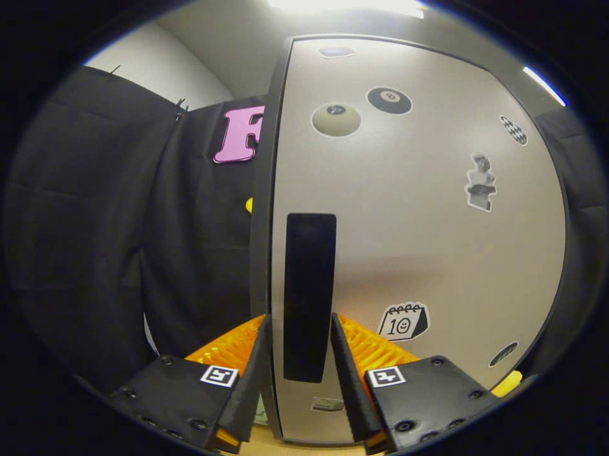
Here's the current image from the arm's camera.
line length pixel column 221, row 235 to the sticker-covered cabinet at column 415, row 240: 67.7 centimeters
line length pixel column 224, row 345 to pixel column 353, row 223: 13.1 centimeters
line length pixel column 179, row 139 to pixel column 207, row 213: 51.5 centimeters
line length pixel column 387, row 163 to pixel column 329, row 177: 5.2 centimeters
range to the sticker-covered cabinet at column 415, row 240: 14.2 centimeters
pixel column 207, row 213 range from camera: 71.1 centimeters
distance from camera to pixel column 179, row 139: 78.2 centimeters
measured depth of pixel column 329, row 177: 15.9 centimeters
